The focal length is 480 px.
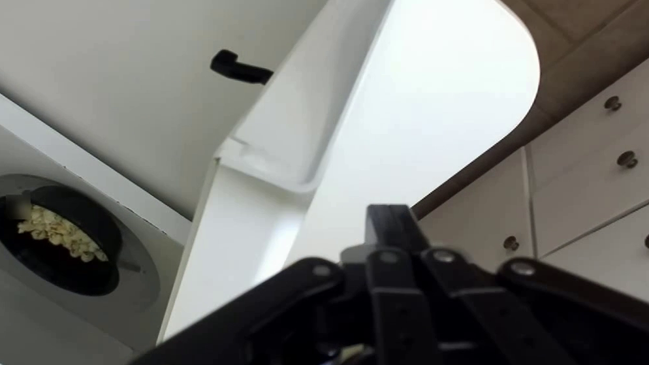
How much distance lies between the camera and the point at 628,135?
1.05 metres

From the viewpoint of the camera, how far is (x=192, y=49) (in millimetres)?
482

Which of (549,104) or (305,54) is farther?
(549,104)

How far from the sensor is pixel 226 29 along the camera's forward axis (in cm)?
46.0

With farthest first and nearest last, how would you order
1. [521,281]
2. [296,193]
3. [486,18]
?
[486,18] → [296,193] → [521,281]

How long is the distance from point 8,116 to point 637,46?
128.2cm

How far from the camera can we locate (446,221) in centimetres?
143.2

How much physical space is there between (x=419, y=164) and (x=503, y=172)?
0.92m

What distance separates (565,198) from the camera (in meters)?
1.09

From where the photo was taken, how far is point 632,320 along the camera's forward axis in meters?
0.10

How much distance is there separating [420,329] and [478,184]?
1389mm

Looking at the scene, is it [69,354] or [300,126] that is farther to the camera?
[69,354]

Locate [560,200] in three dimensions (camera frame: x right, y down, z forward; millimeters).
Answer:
(522, 39, 1094)

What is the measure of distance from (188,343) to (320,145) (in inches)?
3.97

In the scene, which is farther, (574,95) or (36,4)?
(574,95)

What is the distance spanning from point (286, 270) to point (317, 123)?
0.08 meters

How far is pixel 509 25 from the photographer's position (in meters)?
0.41

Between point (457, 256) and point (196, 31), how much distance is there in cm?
41.2

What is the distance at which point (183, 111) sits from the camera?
20.87 inches

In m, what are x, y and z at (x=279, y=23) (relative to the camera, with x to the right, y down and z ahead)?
(-0.043, -0.148, 0.444)

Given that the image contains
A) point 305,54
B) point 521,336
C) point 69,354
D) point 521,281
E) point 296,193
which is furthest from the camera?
point 69,354

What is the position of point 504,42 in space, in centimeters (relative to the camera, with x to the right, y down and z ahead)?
(15.5, -12.1, 42.4)

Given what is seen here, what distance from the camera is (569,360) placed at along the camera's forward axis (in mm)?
83
